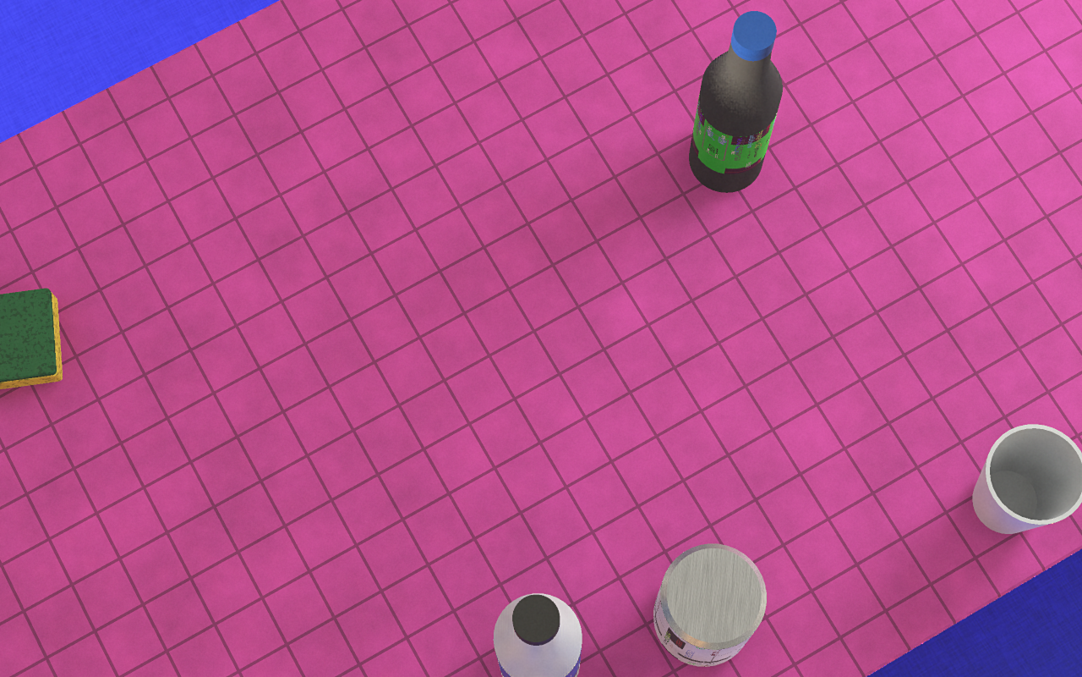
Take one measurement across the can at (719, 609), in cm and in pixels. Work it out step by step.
Actual size ≈ 7.2 cm
Opposite edges: (660, 588), (759, 623)
Size in pixels = √((759 - 660)² + (623 - 588)²) = 105 px
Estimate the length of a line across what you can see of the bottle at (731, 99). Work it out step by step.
Actual size ≈ 5.7 cm
Opposite edges: (700, 92), (777, 111)
Size in pixels = √((777 - 700)² + (111 - 92)²) = 79 px
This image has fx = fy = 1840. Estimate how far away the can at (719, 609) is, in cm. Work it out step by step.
Distance = focal length × actual size / size in pixels = 1840 × 7.2 / 105 = 126.2 cm
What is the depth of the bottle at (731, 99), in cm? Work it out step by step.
Distance = focal length × actual size / size in pixels = 1840 × 5.7 / 79 = 132.8 cm
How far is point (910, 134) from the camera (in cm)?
149.7
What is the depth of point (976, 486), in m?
1.383
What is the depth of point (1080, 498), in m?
1.314
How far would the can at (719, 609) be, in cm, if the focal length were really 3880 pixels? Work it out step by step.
Distance = focal length × actual size / size in pixels = 3880 × 7.2 / 105 = 266.1 cm
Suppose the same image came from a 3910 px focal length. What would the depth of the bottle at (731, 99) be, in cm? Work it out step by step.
Distance = focal length × actual size / size in pixels = 3910 × 5.7 / 79 = 282.1 cm
